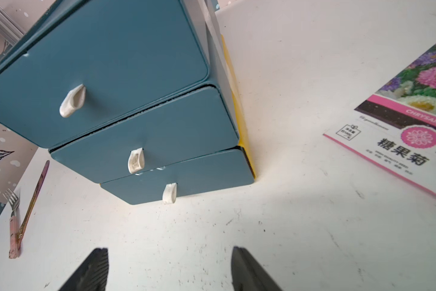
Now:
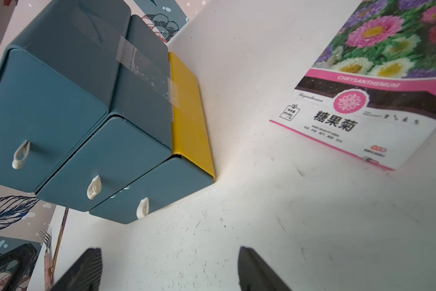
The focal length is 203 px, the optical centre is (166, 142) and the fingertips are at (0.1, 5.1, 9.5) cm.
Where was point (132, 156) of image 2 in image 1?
[195, 137]
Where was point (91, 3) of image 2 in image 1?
out of view
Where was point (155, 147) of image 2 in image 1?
[229, 133]
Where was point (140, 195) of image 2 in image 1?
[171, 179]
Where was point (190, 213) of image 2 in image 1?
[219, 208]
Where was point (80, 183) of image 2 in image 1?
[116, 152]
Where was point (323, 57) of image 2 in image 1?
[389, 87]
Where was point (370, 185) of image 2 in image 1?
out of view
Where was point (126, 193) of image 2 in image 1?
[156, 174]
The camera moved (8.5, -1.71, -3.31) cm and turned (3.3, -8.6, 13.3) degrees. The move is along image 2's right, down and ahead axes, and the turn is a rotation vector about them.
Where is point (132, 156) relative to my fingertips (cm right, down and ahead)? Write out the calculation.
Same point in image 1: (195, 137)
Lens distortion: small
With the camera's turn undone = (195, 137) rotated by (-3.3, 8.6, -13.3) degrees = (226, 138)
Disparity in x = 226 - 132 = 94 px
Pixels from centre = 226 - 166 = 60 px
Depth = (focal length * move right - pixels from centre * move ahead) / disparity = (203 * 8.5 - 60 * (-3.31)) / 94 = (1725.5 - (-198.6)) / 94 = 1924.1 / 94 = 20.5 cm
Right of the camera = (x - centre x) * depth / focal length = (132 - 166) * 20.5 / 203 = -3.4 cm
Down from the camera = (y - centre y) * depth / focal length = (156 - 142) * 20.5 / 203 = 1.4 cm
Offset = (right, down, depth) - fingertips = (-3.4, 1.4, 20.5) - (0.1, 5.1, 9.5) = (-3.5, -3.7, 11.0) cm
Is that point where the fingertips would close? no
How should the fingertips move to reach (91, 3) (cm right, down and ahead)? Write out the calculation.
Same point in image 1: out of view, so can't triangulate
Depth ≈ 22.3 cm
Right of the camera ≈ -8.2 cm
Down from the camera ≈ -14.3 cm
Offset = (right, down, depth) - fingertips = (-8.2, -14.3, 22.3) - (0.1, 5.1, 9.5) = (-8.3, -19.4, 12.8) cm
Is that point where the fingertips would close? no
